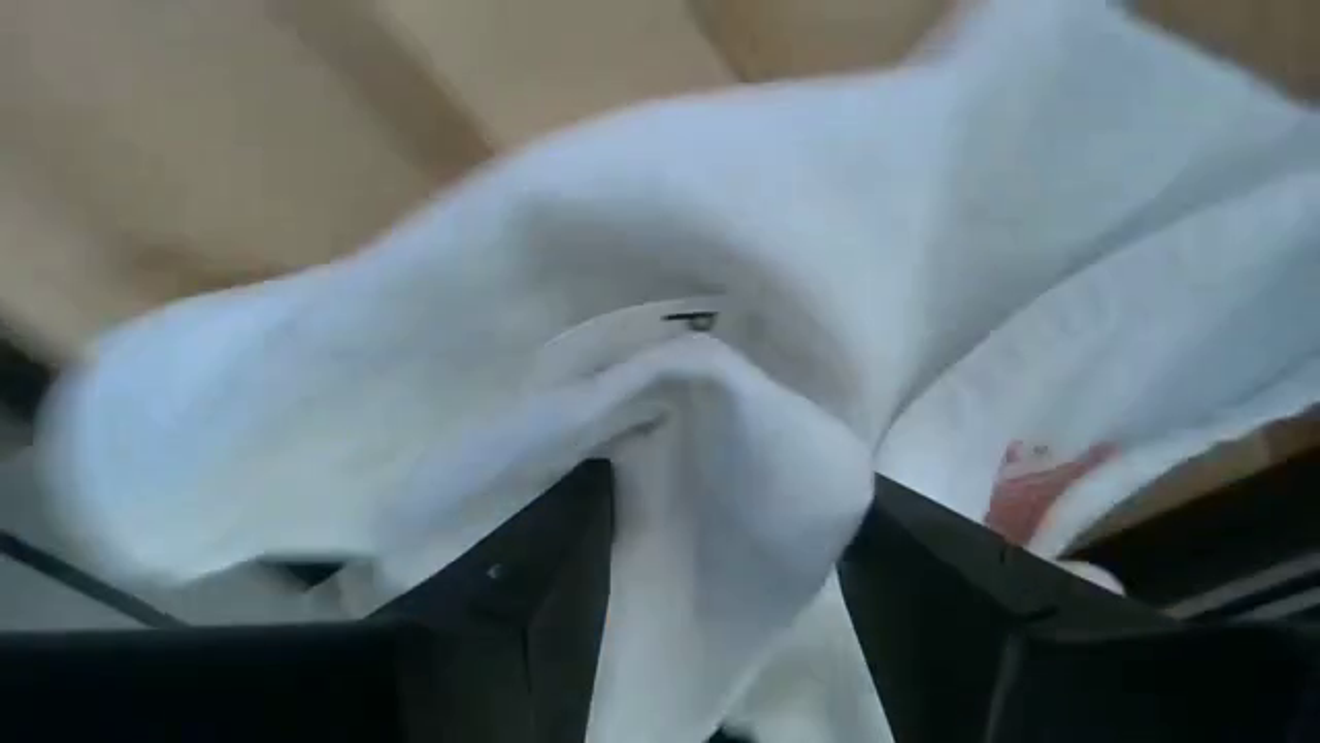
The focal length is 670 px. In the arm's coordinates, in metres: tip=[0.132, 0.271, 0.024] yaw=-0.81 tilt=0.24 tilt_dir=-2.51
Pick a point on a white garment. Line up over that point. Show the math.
White garment: at (681, 310)
Where the gripper would land: (736, 488)
Error right in the image ≈ -0.009 m
Error up in the image ≈ 0.025 m
Image right, in the arm's axes = (cos(yaw), sin(yaw)) = (cos(-0.81), sin(-0.81)) = (0.689, -0.724)
Image up, in the arm's axes = (-sin(yaw), cos(yaw)) = (0.724, 0.689)
Move = error right · image right + error up · image up = -0.009 · (0.689, -0.724) + 0.025 · (0.724, 0.689) = (0.012, 0.024) m
Target = tip + move = (0.132, 0.271) + (0.012, 0.024) = (0.144, 0.295) m
Distance to move = √(0.012² + 0.024²) = 0.027 m
Lined up before the move (within 0.02 m)? 0.027 ≥ 0.02, so no
